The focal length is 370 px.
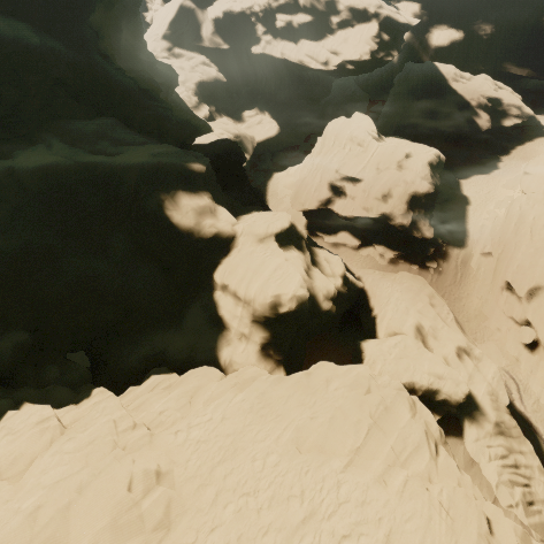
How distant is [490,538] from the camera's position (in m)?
13.0

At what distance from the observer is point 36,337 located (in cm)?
2079

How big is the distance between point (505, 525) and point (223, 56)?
63303 millimetres

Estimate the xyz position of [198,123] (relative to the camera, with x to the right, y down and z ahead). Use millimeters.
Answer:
(-7443, -15424, 38297)

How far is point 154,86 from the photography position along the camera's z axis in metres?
35.1

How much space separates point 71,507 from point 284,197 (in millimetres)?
39342

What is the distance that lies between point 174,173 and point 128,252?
6.30 metres

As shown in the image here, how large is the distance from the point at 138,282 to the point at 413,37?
2926 inches

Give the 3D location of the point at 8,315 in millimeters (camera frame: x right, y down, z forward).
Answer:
(-13603, 2217, 20560)

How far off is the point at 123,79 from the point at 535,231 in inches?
1509

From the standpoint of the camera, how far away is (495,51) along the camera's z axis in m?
65.8

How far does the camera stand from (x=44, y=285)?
21.1m

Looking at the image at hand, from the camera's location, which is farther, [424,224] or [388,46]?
[388,46]

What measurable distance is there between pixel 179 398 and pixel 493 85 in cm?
6220

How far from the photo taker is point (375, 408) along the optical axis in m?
17.0

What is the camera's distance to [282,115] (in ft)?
184

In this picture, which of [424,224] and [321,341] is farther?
[424,224]

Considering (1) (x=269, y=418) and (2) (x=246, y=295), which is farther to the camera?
(2) (x=246, y=295)

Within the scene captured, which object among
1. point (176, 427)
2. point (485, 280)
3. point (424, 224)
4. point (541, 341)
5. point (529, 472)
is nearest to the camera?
point (176, 427)

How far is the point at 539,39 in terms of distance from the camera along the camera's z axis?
62355mm

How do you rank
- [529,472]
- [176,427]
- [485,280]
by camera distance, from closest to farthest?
1. [176,427]
2. [529,472]
3. [485,280]

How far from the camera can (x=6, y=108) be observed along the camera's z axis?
25674mm

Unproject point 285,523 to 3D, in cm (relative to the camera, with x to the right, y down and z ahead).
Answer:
(54, 865, 1302)
